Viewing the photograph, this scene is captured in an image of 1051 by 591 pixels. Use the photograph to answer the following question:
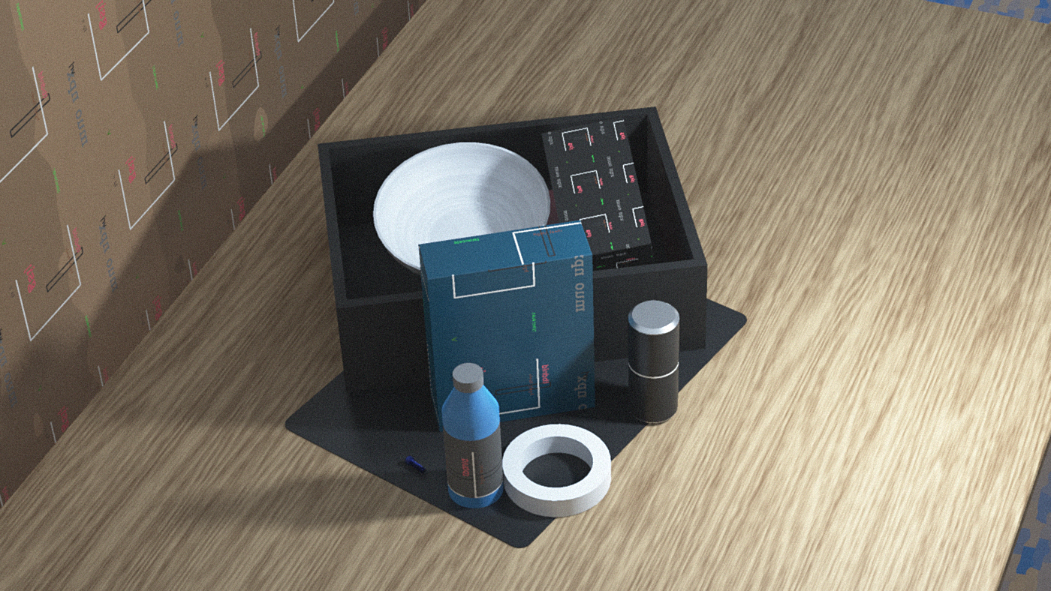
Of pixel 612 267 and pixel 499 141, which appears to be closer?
pixel 612 267

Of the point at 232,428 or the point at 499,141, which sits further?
the point at 499,141

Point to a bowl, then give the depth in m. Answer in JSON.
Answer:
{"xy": [457, 198], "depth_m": 2.440}

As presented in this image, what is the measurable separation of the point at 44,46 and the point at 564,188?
57.7cm

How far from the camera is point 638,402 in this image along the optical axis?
2.27 meters

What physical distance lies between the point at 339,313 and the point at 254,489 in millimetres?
205

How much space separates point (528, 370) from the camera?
7.400 feet

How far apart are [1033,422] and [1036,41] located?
2.409ft

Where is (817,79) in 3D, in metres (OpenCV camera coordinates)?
(0.377, -0.280, 2.769)

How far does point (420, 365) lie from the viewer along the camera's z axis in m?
2.33

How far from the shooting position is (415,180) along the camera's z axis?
243.0 cm

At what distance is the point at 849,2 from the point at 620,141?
668 millimetres

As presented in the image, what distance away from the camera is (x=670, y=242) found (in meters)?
2.46

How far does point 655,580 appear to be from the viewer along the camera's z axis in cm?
211.6

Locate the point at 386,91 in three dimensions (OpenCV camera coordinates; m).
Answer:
(-0.180, -0.266, 2.782)

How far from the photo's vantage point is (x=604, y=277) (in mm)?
2288

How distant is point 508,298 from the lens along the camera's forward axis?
218.7cm

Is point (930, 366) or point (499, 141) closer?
point (930, 366)
